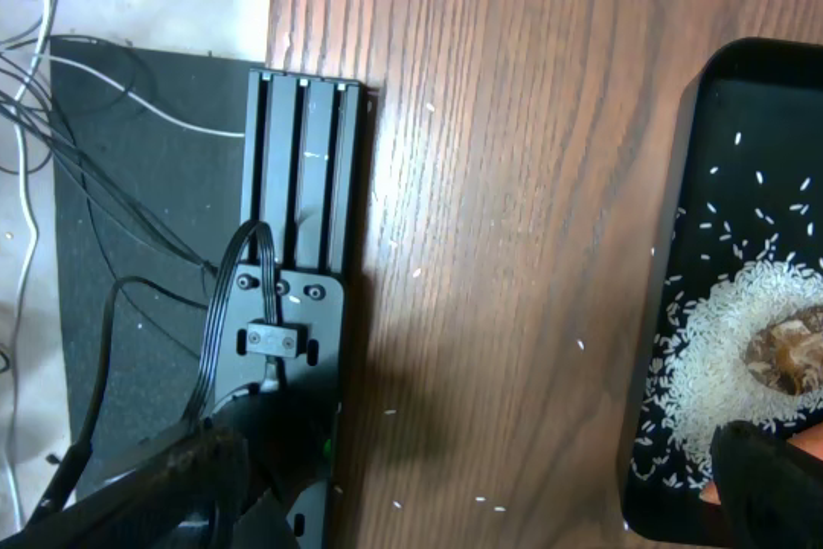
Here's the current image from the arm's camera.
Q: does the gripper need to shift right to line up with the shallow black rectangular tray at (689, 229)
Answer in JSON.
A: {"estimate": true}
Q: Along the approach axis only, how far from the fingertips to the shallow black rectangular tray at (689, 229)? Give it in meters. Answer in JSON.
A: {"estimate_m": 0.197}
